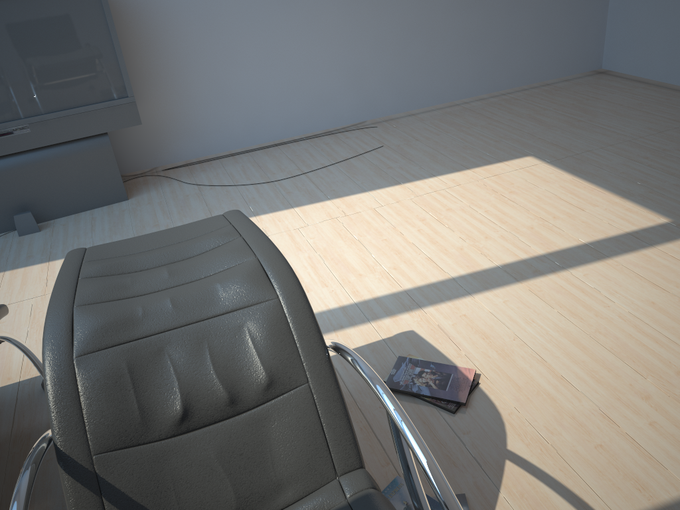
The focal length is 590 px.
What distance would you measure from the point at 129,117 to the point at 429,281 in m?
2.47

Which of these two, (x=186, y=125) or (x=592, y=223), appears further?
(x=186, y=125)

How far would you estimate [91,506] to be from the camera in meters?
1.36

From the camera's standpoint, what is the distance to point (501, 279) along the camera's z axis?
9.30 feet

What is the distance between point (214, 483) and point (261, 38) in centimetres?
384

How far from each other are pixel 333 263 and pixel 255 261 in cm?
137

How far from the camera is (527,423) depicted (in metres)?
2.04

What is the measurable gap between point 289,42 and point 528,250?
2673mm

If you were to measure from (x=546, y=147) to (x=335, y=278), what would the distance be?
2163mm

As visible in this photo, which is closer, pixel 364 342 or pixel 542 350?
pixel 542 350

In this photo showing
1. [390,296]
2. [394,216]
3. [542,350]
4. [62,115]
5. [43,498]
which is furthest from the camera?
[62,115]

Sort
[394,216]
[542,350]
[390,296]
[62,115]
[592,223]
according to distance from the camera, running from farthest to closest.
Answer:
1. [62,115]
2. [394,216]
3. [592,223]
4. [390,296]
5. [542,350]

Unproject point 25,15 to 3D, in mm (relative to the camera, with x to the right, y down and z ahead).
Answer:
(-1909, -1453, 3575)

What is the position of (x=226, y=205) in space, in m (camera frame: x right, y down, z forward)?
(-0.76, -0.33, 3.96)

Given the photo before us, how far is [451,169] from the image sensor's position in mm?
4104

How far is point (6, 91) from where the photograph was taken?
3690 millimetres

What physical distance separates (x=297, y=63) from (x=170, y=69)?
0.99m

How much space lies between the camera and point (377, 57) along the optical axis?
16.3 ft

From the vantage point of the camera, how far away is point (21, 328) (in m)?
2.91

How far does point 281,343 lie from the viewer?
1588 millimetres

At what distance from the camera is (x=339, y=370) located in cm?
238

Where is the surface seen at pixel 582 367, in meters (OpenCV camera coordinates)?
(0.92, 0.43, 2.25)

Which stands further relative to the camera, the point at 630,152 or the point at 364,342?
the point at 630,152
